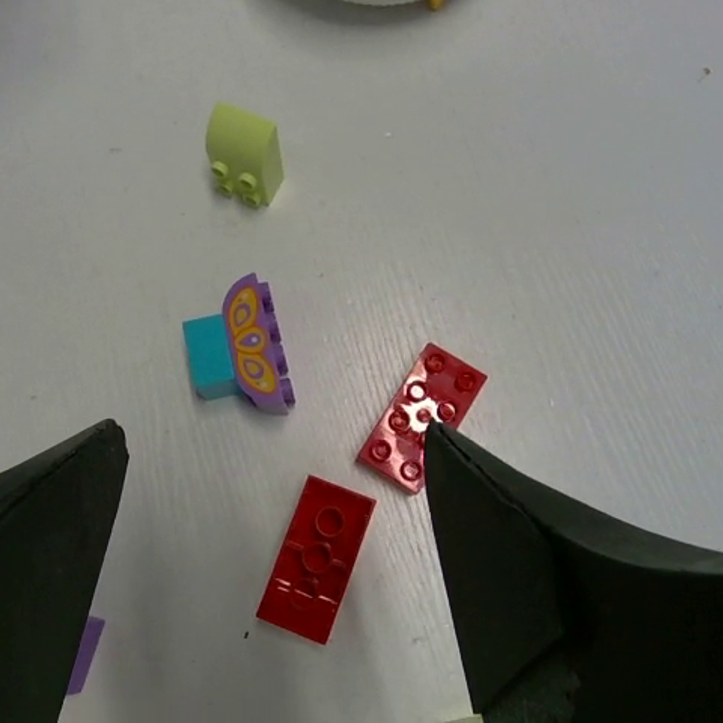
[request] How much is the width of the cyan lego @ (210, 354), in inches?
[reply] Around 0.7 inches across.
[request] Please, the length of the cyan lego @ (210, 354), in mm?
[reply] Roughly 39 millimetres at its longest.
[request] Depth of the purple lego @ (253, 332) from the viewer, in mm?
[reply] I'd say 268 millimetres.
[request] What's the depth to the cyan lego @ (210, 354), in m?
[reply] Its depth is about 0.267 metres.
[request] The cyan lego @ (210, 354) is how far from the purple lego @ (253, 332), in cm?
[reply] Approximately 2.2 centimetres.
